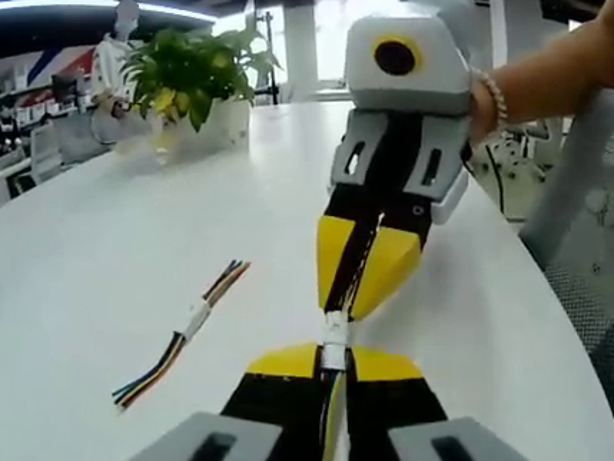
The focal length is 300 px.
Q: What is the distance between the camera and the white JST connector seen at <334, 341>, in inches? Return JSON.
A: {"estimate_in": 5.0}
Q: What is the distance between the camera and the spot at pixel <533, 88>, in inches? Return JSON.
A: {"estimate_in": 7.3}
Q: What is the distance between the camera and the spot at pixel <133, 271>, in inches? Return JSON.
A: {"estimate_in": 10.1}
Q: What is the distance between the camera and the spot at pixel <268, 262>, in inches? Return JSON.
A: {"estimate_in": 10.1}
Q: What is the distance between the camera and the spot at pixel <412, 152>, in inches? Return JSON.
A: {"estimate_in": 6.6}
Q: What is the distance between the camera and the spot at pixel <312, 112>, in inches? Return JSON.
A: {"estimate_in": 48.5}
